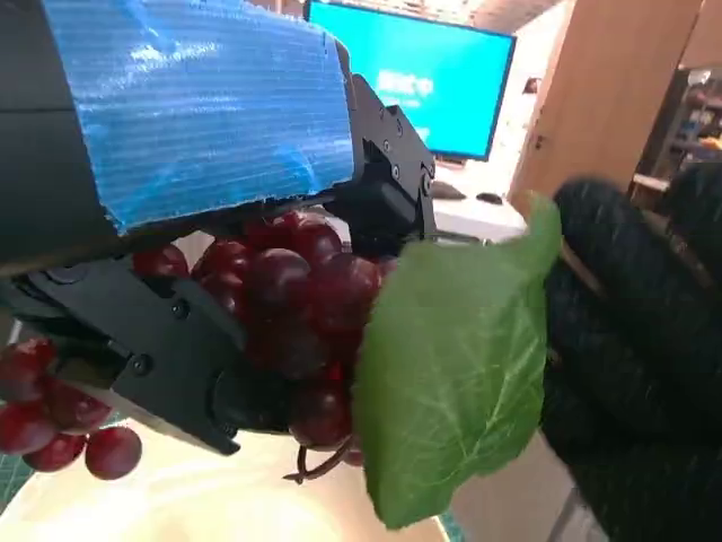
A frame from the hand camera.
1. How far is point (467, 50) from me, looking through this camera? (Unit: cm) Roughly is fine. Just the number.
120
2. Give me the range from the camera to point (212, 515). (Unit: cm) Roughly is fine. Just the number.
29
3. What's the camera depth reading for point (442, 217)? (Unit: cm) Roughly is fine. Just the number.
123
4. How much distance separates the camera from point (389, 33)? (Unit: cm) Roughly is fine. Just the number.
118
